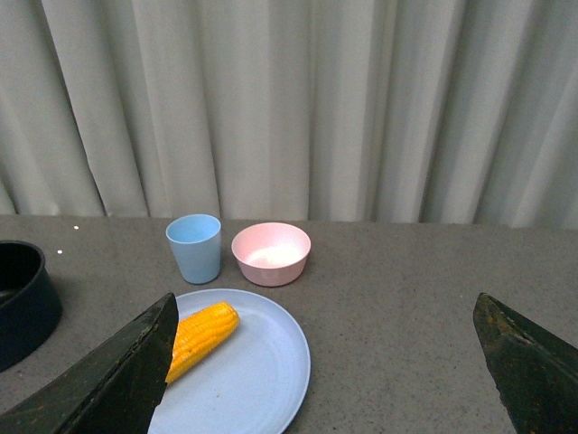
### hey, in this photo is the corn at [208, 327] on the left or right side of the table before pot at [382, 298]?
left

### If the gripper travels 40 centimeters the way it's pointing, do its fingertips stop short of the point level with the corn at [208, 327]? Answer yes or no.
no

